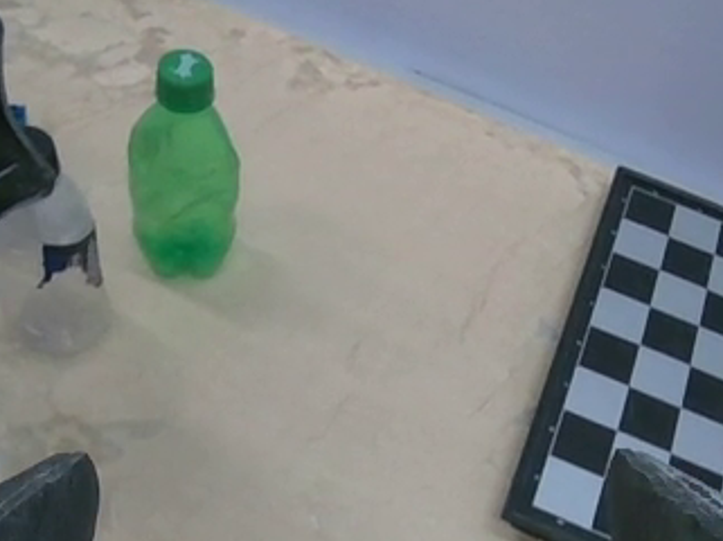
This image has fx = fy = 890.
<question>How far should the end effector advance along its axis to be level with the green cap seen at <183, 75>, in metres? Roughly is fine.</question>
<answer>Looks like 0.33 metres.</answer>
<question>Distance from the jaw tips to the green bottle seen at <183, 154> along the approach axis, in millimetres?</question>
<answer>320 millimetres from the fingertips.</answer>
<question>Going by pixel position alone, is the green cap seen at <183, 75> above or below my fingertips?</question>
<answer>The green cap seen at <183, 75> appears above the fingertips in the camera image.</answer>
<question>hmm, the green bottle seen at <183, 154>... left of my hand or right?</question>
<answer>I'm going with left.</answer>
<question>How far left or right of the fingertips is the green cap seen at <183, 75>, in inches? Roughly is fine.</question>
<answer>From here, 4 inches left.</answer>
